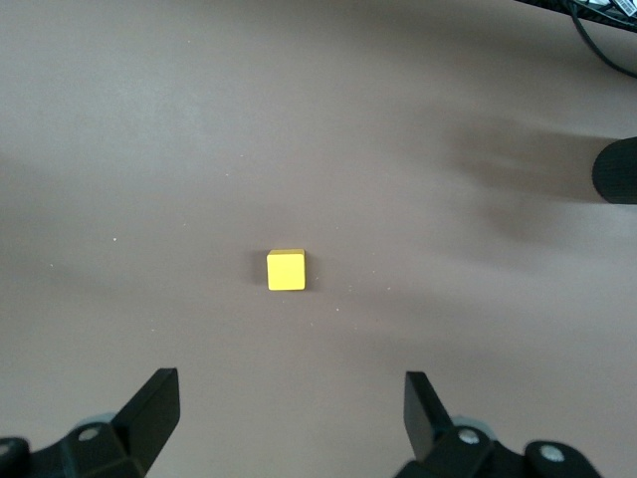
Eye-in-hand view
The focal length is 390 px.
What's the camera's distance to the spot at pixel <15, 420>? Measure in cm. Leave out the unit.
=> 59.4
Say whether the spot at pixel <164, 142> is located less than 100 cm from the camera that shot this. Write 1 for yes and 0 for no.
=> 1
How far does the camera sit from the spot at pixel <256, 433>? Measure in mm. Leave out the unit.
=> 608
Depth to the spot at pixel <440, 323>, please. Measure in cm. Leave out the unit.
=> 59.3
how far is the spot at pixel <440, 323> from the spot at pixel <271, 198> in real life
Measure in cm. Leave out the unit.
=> 32.0
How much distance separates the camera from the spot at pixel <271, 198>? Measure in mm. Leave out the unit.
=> 562
